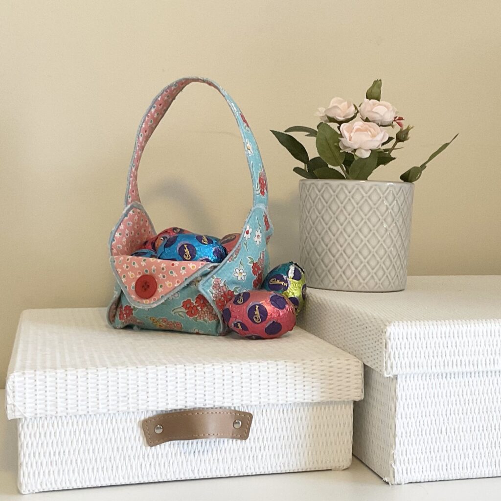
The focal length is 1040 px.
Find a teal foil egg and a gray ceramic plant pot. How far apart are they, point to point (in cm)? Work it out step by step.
Teal foil egg: at (288, 283), depth ~ 83.5 cm
Gray ceramic plant pot: at (355, 234), depth ~ 87.5 cm
Offset across the image ~ 7.0 cm
Depth offset = 87.5 - 83.5 = 4.0 cm
Straight-line distance = sqrt(offset across the image**2 + depth offset**2) = sqrt(7.0**2 + 4.0**2) = 8.1 cm
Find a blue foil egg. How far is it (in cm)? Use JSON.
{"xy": [191, 248], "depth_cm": 80.4}
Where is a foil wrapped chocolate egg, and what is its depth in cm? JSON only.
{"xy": [259, 314], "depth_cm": 78.5}
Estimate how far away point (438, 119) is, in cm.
103.3
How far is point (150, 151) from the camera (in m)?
0.965
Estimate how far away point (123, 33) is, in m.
0.948
